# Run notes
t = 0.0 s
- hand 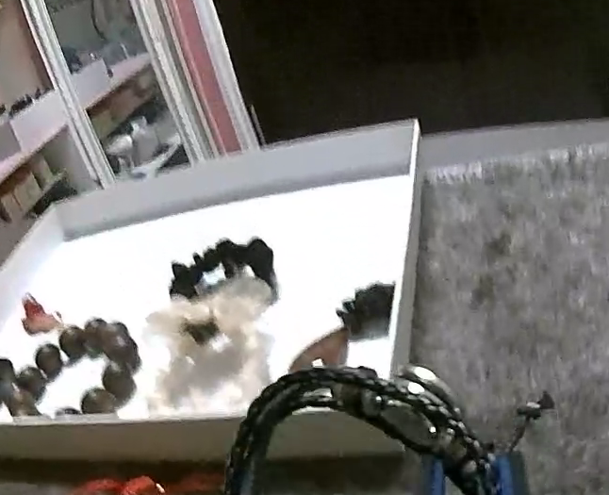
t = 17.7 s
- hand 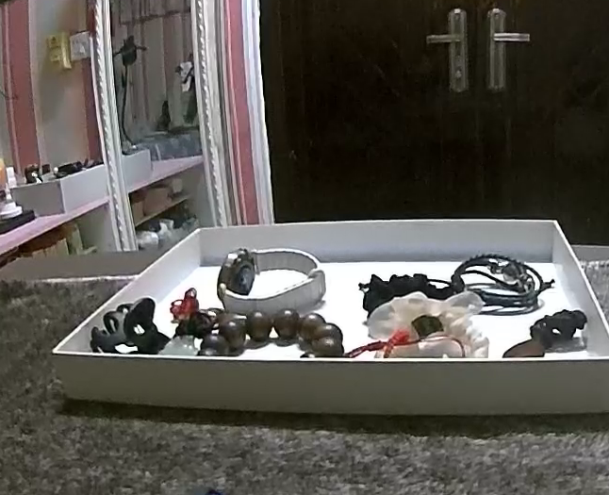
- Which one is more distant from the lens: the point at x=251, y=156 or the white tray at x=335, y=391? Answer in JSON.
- {"value": "point at x=251, y=156"}
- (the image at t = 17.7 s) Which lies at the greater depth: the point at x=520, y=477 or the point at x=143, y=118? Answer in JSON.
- {"value": "point at x=143, y=118"}
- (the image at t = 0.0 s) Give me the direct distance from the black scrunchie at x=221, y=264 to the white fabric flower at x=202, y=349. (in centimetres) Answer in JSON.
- {"value_cm": 7.2}
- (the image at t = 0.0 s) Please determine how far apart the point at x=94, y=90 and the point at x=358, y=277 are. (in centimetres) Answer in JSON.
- {"value_cm": 181.6}
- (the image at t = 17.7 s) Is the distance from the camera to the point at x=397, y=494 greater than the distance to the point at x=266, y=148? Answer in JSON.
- {"value": false}
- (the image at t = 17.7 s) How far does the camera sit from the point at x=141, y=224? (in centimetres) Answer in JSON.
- {"value_cm": 219.7}
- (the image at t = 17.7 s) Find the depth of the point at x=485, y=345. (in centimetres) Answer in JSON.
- {"value_cm": 31.1}
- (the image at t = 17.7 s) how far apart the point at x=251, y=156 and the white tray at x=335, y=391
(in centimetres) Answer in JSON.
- {"value_cm": 169.8}
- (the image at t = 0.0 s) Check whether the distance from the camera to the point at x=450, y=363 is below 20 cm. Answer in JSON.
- {"value": false}
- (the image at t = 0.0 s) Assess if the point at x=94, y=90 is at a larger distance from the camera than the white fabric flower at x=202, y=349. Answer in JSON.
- {"value": true}
